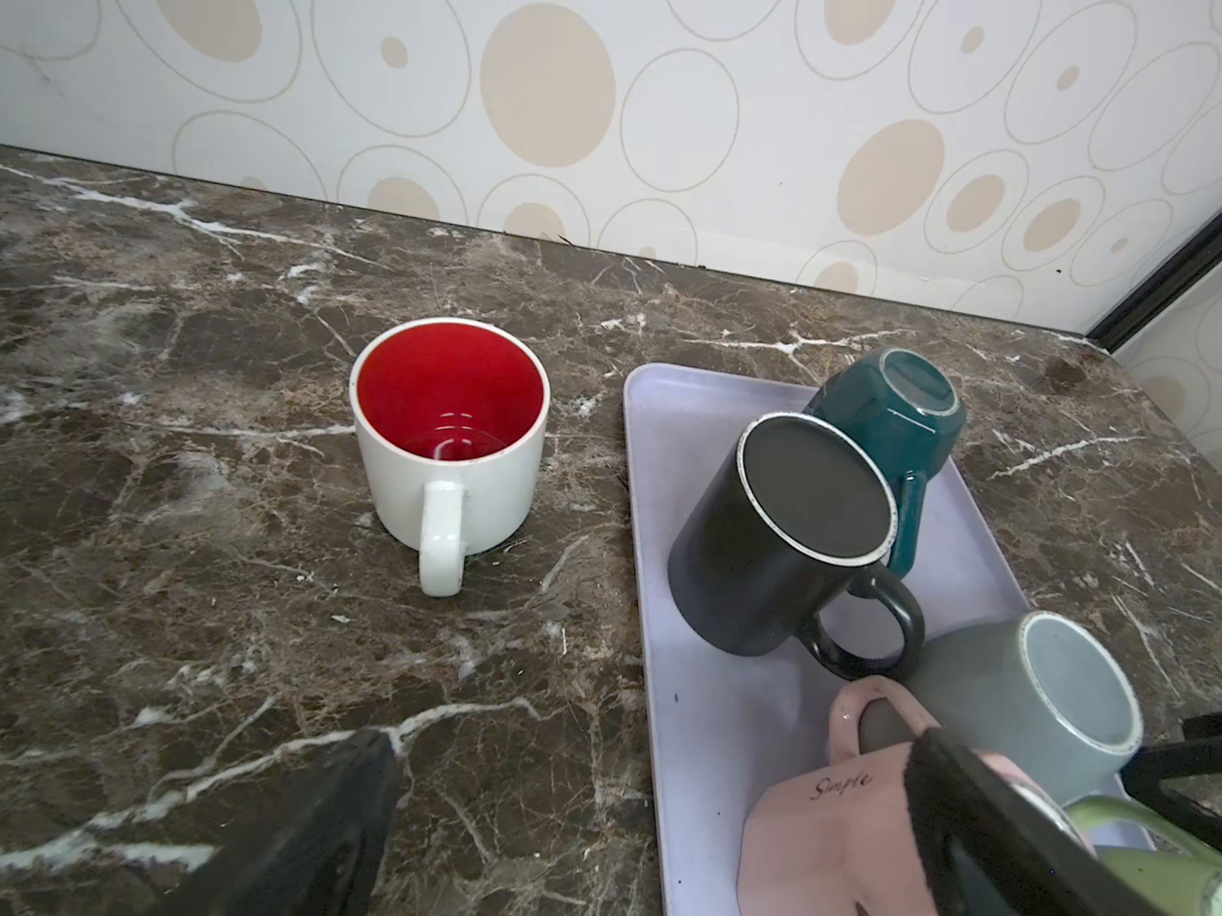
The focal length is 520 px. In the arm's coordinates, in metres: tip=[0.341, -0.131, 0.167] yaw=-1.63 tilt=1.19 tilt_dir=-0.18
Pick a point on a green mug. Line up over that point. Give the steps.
Green mug: pixel (1200, 886)
Going straight down, the gripper lands at: (532, 864)
Error right in the picture ≈ 0.193 m
Error up in the picture ≈ -0.013 m
Picture right, in the arm's axes = (cos(yaw), sin(yaw)) = (cos(-1.63), sin(-1.63)) = (-0.059, -0.998)
Picture up, in the arm's axes = (-sin(yaw), cos(yaw)) = (0.998, -0.059)
Move = error right × picture right + error up × picture up = 0.193 × (-0.059, -0.998) + (-0.013) × (0.998, -0.059) = (-0.024, -0.192) m
Goal = tip + move = (0.341, -0.131) + (-0.024, -0.192) = (0.317, -0.323) m
Distance to move = √((-0.024)² + (-0.192)²) = 0.193 m
Lined up before moving (within 0.02 m)? 0.193 ≥ 0.02, so no
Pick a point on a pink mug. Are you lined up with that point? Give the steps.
Pink mug: pixel (828, 870)
Going straight down, the gripper lands at: (532, 864)
Error right in the picture ≈ 0.092 m
Error up in the picture ≈ -0.006 m
Picture right, in the arm's axes = (cos(yaw), sin(yaw)) = (cos(-1.63), sin(-1.63)) = (-0.059, -0.998)
Picture up, in the arm's axes = (-sin(yaw), cos(yaw)) = (0.998, -0.059)
Move = error right × picture right + error up × picture up = 0.092 × (-0.059, -0.998) + (-0.006) × (0.998, -0.059) = (-0.011, -0.091) m
Goal = tip + move = (0.341, -0.131) + (-0.011, -0.091) = (0.330, -0.222) m
Distance to move = √((-0.011)² + (-0.091)²) = 0.092 m
Lined up (within 0.02 m)? 0.092 ≥ 0.02, so no
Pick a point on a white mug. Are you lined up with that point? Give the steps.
White mug: pixel (450, 389)
Going straight down, the gripper lands at: (532, 864)
Error right in the picture ≈ -0.074 m
Error up in the picture ≈ 0.189 m
Picture right, in the arm's axes = (cos(yaw), sin(yaw)) = (cos(-1.63), sin(-1.63)) = (-0.059, -0.998)
Picture up, in the arm's axes = (-sin(yaw), cos(yaw)) = (0.998, -0.059)
Move = error right × picture right + error up × picture up = -0.074 × (-0.059, -0.998) + 0.189 × (0.998, -0.059) = (0.193, 0.063) m
Goal = tip + move = (0.341, -0.131) + (0.193, 0.063) = (0.534, -0.068) m
Distance to move = √(0.193² + 0.063²) = 0.203 m
Lined up (within 0.02 m)? 0.203 ≥ 0.02, so no
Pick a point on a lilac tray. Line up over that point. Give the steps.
Lilac tray: pixel (735, 712)
Going straight down, the gripper lands at: (532, 864)
Error right in the picture ≈ 0.093 m
Error up in the picture ≈ 0.060 m
Picture right, in the arm's axes = (cos(yaw), sin(yaw)) = (cos(-1.63), sin(-1.63)) = (-0.059, -0.998)
Picture up, in the arm's axes = (-sin(yaw), cos(yaw)) = (0.998, -0.059)
Move = error right × picture right + error up × picture up = 0.093 × (-0.059, -0.998) + 0.060 × (0.998, -0.059) = (0.054, -0.096) m
Goal = tip + move = (0.341, -0.131) + (0.054, -0.096) = (0.395, -0.227) m
Distance to move = √(0.054² + (-0.096)²) = 0.110 m
Lined up before moving (within 0.02 m)? 0.110 ≥ 0.02, so no
